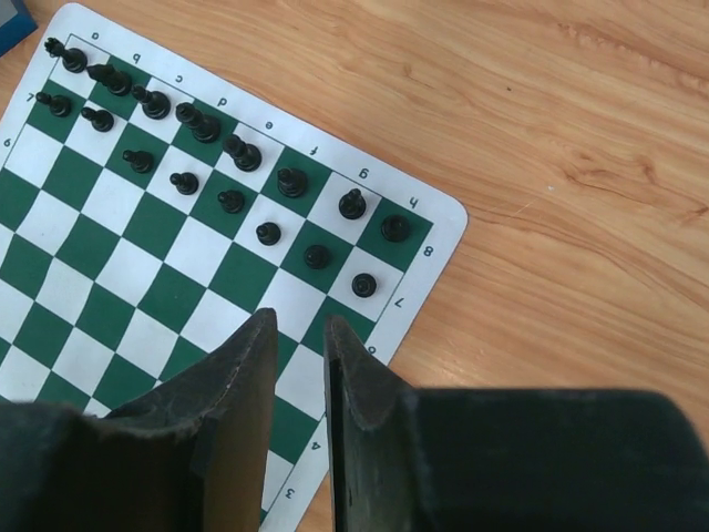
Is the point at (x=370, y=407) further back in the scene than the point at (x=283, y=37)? No.
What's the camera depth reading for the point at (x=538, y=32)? 310 mm.
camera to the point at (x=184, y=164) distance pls 323 mm.
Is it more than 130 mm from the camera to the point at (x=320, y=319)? Yes.
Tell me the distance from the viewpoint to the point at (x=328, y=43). 319 mm.
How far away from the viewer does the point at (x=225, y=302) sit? 318 mm.
